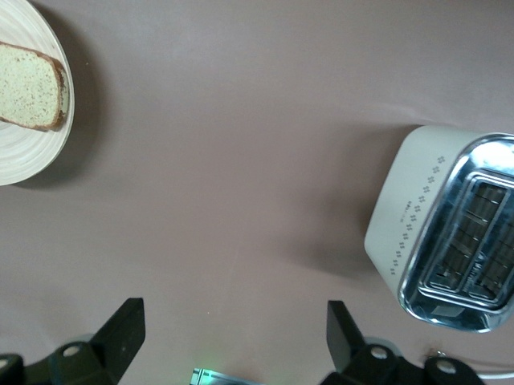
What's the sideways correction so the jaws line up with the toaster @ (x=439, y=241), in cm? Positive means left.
-22.7
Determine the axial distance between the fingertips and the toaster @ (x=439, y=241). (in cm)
19.9
